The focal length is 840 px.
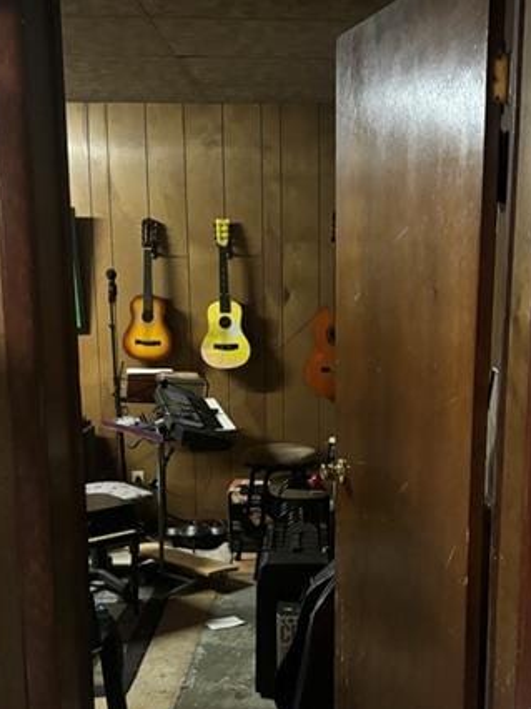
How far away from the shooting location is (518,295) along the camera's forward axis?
1.51 metres

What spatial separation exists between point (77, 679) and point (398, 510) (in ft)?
2.68

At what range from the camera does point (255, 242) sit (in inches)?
190

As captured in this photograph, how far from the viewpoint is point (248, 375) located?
486cm

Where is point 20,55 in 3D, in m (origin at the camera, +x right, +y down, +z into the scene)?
(-0.38, -0.47, 1.44)

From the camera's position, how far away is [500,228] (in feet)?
5.38

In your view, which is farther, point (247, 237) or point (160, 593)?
point (247, 237)

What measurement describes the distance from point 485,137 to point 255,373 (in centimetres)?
332

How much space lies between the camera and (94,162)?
4.88m

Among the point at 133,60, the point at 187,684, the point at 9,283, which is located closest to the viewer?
the point at 9,283

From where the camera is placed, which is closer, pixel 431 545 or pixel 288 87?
pixel 431 545

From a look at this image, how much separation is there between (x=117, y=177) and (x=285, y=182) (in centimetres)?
93

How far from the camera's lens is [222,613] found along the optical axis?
3.78 m

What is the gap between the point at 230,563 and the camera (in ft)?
14.0

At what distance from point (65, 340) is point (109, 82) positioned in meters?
2.83

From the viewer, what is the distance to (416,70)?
1.88 meters

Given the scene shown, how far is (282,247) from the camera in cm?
482

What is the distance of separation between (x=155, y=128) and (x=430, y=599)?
3630mm

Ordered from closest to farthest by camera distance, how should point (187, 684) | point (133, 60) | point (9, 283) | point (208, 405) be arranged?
1. point (9, 283)
2. point (187, 684)
3. point (133, 60)
4. point (208, 405)

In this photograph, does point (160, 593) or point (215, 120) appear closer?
point (160, 593)

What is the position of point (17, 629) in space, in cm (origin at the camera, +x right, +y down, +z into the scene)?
(-44, 49, 149)

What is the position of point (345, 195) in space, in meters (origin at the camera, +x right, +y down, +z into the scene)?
(0.21, -0.41, 2.27)

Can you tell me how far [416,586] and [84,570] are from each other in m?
0.75
